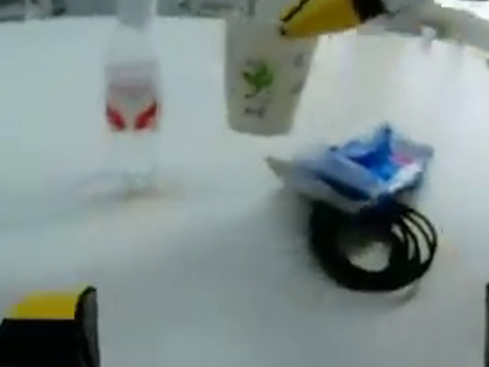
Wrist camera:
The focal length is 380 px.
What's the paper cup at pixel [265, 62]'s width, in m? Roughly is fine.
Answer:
I'd put it at 0.06 m.
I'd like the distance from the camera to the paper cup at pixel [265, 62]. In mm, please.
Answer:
The depth is 250 mm.
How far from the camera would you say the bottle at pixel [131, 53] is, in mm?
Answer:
About 279 mm from the camera.
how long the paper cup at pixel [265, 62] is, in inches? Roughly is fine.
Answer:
3 in, roughly.
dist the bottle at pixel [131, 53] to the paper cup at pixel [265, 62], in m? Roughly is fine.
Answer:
It comes to 0.11 m.
